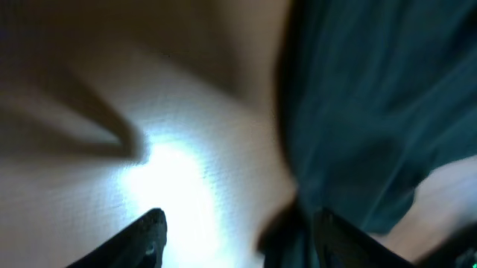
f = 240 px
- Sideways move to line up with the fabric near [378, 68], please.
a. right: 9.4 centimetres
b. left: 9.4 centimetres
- a. right: 9.4 centimetres
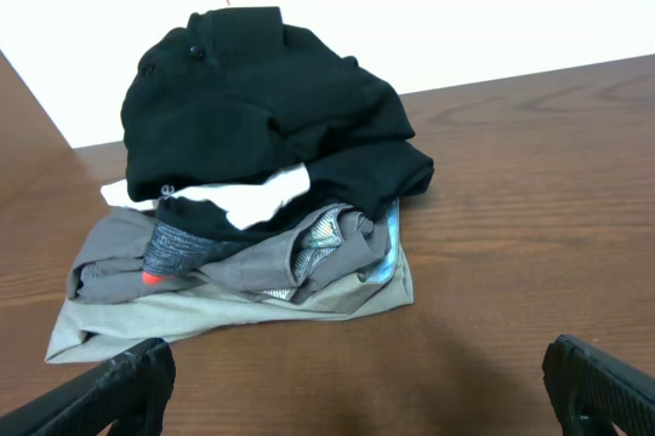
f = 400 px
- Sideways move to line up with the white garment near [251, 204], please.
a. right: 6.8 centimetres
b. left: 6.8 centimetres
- b. left: 6.8 centimetres
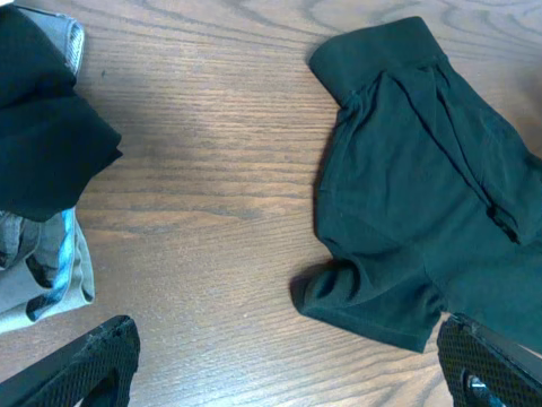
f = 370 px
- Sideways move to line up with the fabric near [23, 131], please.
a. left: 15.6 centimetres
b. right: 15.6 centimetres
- a. left: 15.6 centimetres
